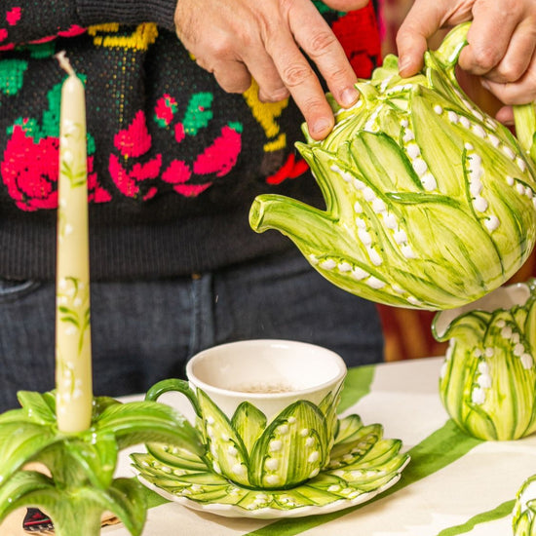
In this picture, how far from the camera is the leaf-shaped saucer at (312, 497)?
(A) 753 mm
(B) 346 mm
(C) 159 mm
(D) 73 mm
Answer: A
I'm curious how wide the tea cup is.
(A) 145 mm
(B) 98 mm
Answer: B
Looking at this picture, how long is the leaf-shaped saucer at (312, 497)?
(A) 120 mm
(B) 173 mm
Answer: B
